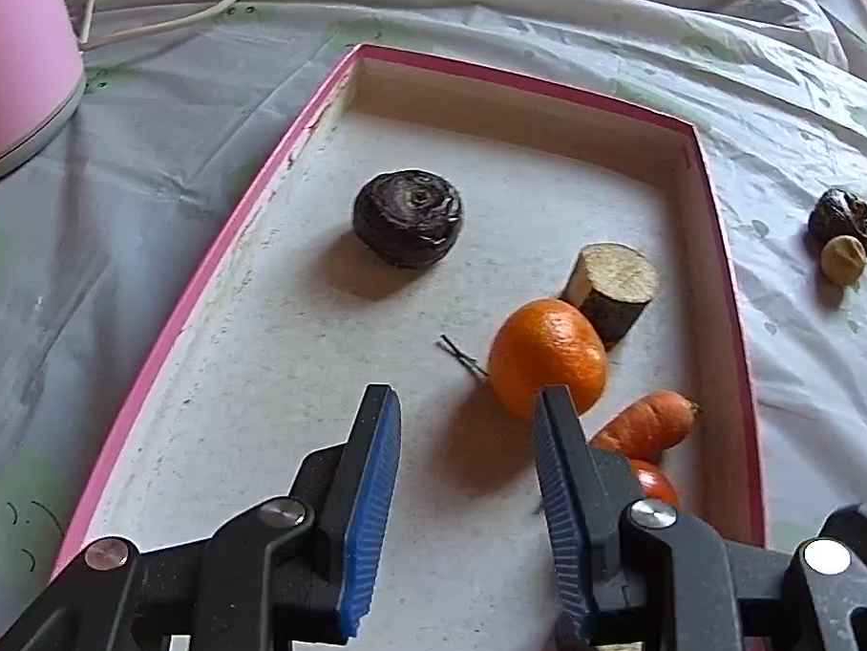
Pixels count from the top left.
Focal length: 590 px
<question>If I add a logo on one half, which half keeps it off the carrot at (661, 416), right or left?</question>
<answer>Left.</answer>
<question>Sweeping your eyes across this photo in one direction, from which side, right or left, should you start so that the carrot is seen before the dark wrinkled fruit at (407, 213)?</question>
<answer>Right.</answer>
